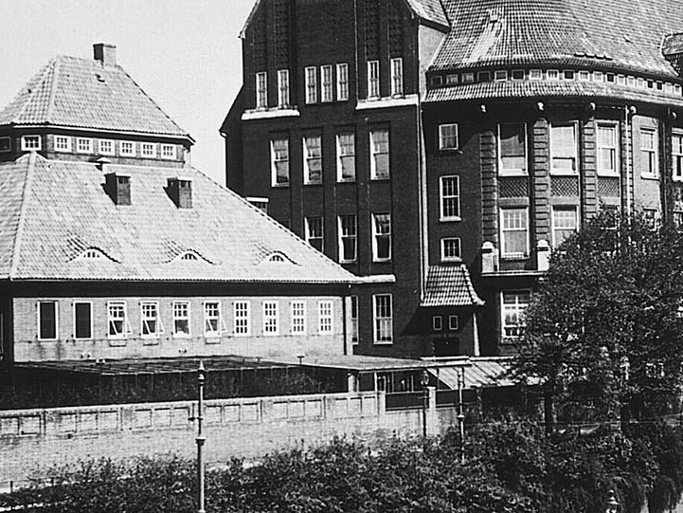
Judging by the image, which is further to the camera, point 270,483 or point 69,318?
point 69,318

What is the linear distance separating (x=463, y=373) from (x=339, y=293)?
6.87m

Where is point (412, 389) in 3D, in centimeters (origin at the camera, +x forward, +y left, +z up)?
(6660, -305, -567)

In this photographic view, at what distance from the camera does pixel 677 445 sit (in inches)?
2453

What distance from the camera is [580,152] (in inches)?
3112

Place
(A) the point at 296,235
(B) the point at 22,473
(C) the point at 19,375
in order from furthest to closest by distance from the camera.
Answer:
(A) the point at 296,235, (C) the point at 19,375, (B) the point at 22,473

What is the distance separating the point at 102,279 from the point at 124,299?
156 centimetres

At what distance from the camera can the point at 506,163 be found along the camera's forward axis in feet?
260

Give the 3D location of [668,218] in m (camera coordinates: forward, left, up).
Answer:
(72.49, -15.37, 1.78)

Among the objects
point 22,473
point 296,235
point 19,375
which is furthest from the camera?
point 296,235

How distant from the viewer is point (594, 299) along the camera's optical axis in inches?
2494

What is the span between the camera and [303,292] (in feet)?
233

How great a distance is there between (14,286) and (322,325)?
16084 mm

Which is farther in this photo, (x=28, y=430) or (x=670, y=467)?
(x=670, y=467)

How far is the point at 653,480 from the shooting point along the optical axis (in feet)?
201

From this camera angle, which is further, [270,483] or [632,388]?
[632,388]

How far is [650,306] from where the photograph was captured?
2532 inches

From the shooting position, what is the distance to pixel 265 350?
69083 millimetres

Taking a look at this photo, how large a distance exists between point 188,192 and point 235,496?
2274 centimetres

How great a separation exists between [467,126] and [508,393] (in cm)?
1917

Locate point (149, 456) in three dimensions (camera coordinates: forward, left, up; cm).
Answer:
(5339, 654, -680)

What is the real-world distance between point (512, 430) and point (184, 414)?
13.0m

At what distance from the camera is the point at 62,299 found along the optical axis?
62.4 metres
